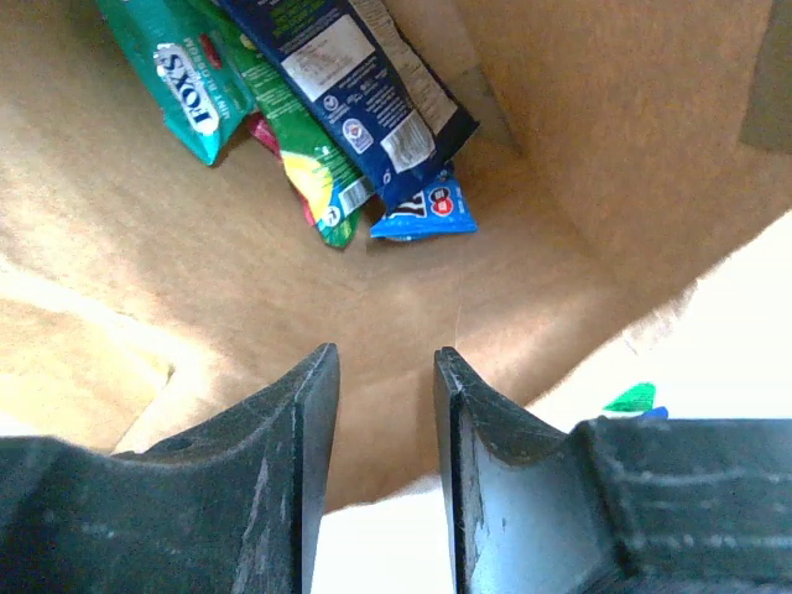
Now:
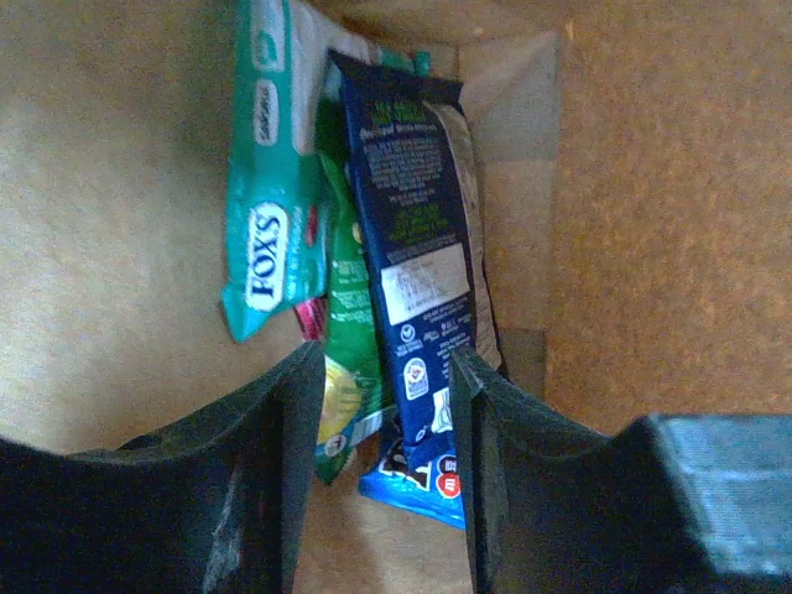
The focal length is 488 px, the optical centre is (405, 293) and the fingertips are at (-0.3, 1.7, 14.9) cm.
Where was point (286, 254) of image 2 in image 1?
[201, 80]
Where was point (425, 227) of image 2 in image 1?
[303, 13]
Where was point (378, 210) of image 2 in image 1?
[252, 16]
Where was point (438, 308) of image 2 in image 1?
[351, 74]
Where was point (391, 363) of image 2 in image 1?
[331, 131]
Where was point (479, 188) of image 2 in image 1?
out of view
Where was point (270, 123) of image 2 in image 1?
out of view
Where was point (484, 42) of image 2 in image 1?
out of view
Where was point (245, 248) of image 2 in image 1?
[169, 89]
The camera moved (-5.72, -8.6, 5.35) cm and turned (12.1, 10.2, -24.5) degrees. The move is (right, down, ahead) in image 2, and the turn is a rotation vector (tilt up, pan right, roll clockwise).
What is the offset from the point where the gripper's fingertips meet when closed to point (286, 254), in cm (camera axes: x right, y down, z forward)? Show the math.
Match in image 1: (201, 80)
Lens distortion: small
Without the rotation = (201, 80) rotated by (-12.1, -10.2, 24.5) degrees = (204, 100)
Disparity in y = 100 - 254 = -154 px
Pixels from centre = 100 - 293 = -193 px
Depth = (focal length * move down - pixels from centre * move ahead) / disparity = (488 * (-8.6) - (-193) * 5.35) / (-154) = (-4196.8 - (-1032.55)) / (-154) = -3164.25 / (-154) = 20.5 cm
Right of the camera = (x - centre x) * depth / focal length = (286 - 405) * 20.5 / 488 = -5.0 cm
Down from the camera = (y - centre y) * depth / focal length = (254 - 293) * 20.5 / 488 = -1.6 cm
From the fingertips = (right, down, depth) - fingertips = (-5.0, -1.6, 20.5) - (-0.3, 1.7, 14.9) = (-4.7, -3.3, 5.6) cm
Would the fingertips close on that exact spot? no
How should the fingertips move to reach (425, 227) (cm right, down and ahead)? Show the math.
Match in image 1: (303, 13)
Lens distortion: small
Without the rotation = (303, 13) rotated by (-12.1, -10.2, 24.5) degrees = (324, 96)
Disparity in y = 96 - 227 = -131 px
Pixels from centre = 96 - 293 = -197 px
Depth = (focal length * move down - pixels from centre * move ahead) / disparity = (488 * (-8.6) - (-197) * 5.35) / (-131) = (-4196.8 - (-1053.95)) / (-131) = -3142.85 / (-131) = 24.0 cm
Right of the camera = (x - centre x) * depth / focal length = (425 - 405) * 24.0 / 488 = 1.0 cm
Down from the camera = (y - centre y) * depth / focal length = (227 - 293) * 24.0 / 488 = -3.2 cm
From the fingertips = (right, down, depth) - fingertips = (1.0, -3.2, 24.0) - (-0.3, 1.7, 14.9) = (1.3, -4.9, 9.1) cm
Would the fingertips close on that exact spot? no
